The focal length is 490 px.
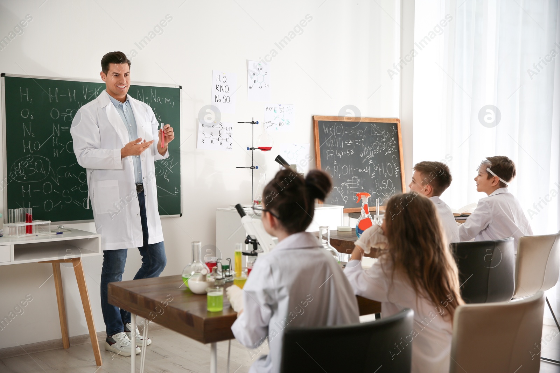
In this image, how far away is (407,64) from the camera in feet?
16.8

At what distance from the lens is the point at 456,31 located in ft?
15.1

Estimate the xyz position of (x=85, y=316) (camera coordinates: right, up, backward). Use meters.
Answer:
(-1.31, -0.88, -3.31)

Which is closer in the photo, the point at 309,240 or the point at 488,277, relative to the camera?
the point at 309,240

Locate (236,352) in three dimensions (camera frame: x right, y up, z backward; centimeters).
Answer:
(-28, -108, -321)

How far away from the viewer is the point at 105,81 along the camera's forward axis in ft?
10.5

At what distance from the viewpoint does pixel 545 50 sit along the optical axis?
13.0 ft

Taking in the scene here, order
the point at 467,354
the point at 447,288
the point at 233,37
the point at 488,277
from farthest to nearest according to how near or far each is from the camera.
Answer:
1. the point at 233,37
2. the point at 488,277
3. the point at 447,288
4. the point at 467,354

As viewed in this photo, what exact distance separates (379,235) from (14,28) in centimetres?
270

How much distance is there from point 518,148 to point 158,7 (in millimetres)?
3099

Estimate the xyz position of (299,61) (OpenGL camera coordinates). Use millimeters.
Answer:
(174, 1144, -4477)

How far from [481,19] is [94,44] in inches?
130

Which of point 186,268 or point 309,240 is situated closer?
point 309,240

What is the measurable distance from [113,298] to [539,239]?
2.19 m

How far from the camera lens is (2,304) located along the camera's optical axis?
3139 millimetres

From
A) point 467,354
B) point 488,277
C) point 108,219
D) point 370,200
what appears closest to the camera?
point 467,354

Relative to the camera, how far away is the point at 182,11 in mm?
3787

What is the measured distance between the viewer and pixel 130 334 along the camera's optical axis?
133 inches

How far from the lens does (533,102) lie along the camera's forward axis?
401 cm

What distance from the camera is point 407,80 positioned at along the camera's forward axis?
514 cm

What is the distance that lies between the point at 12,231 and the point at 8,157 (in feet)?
1.79

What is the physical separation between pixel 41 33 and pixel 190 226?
5.61 feet

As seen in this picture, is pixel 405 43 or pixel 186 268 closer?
pixel 186 268
